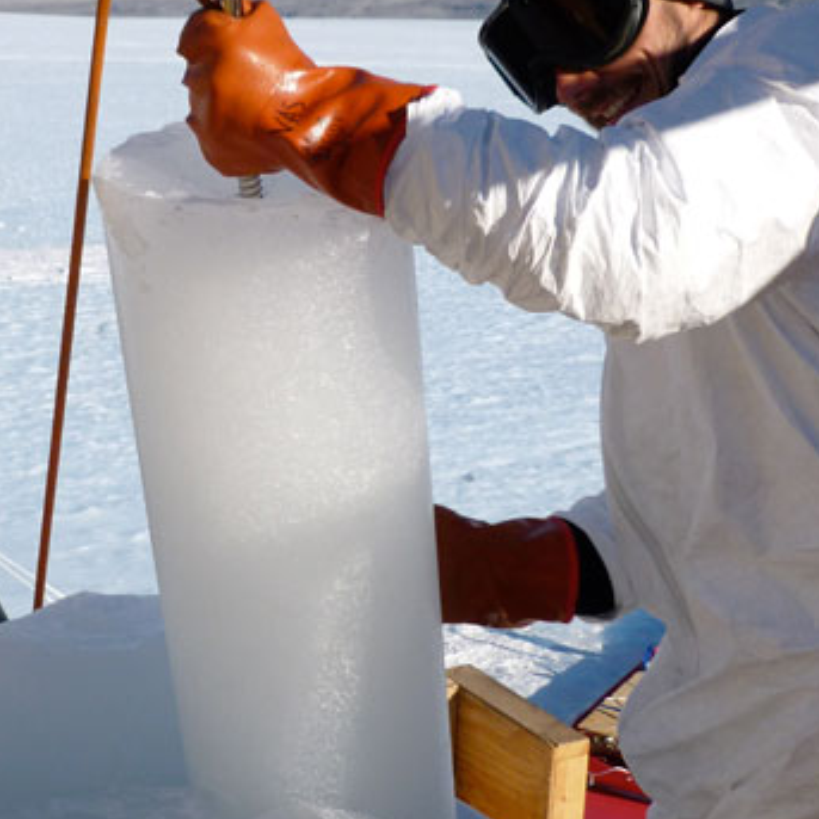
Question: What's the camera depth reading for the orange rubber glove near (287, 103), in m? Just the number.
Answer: 1.6

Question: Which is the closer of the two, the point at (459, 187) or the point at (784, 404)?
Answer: point at (459, 187)

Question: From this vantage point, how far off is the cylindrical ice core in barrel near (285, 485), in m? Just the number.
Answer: 1.6

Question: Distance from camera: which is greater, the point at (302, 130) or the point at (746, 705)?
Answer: point at (746, 705)

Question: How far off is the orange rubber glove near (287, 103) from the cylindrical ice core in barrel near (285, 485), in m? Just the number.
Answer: 0.3

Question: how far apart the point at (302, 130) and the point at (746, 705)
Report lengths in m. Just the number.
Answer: 0.7

